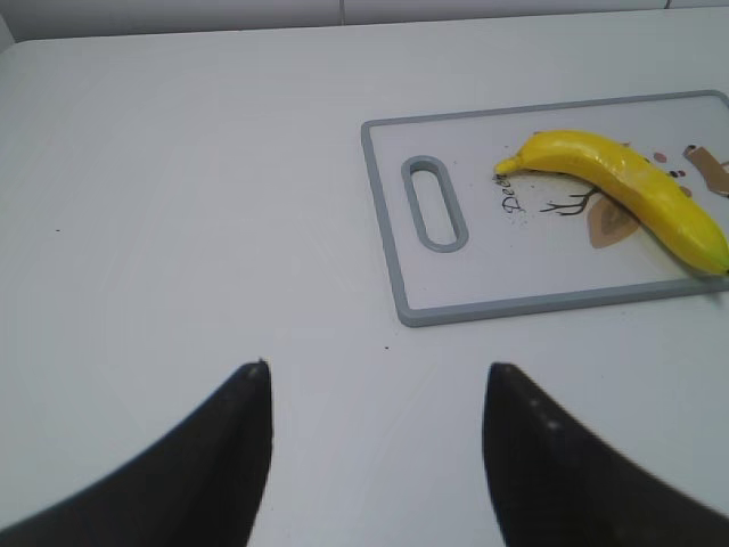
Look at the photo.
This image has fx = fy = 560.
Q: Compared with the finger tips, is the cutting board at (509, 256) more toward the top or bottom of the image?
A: top
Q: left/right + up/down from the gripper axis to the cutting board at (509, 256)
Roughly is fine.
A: 4 inches to the right, 3 inches down
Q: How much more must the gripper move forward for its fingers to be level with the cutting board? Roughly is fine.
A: approx. 12 inches
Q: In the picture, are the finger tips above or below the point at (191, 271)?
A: below
